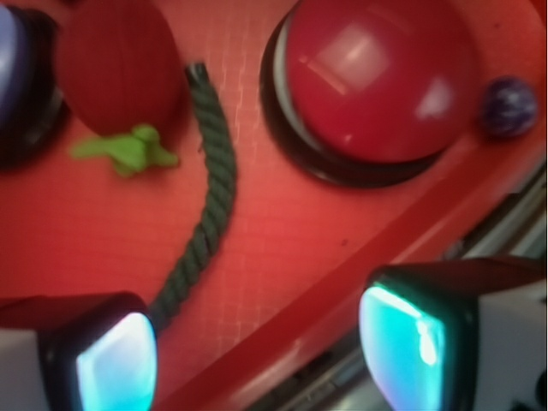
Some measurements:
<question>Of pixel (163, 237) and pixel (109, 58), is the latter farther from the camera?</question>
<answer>No.</answer>
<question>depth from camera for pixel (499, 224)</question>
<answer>~11.6 centimetres.</answer>
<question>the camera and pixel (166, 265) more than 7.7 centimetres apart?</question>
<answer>Yes.</answer>
